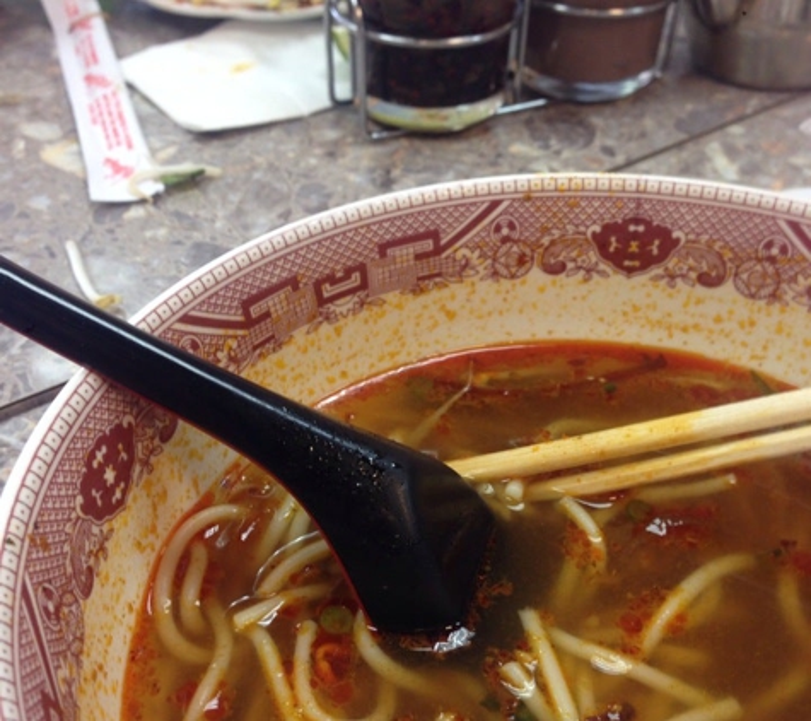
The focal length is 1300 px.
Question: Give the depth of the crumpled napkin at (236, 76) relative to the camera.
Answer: 688 millimetres

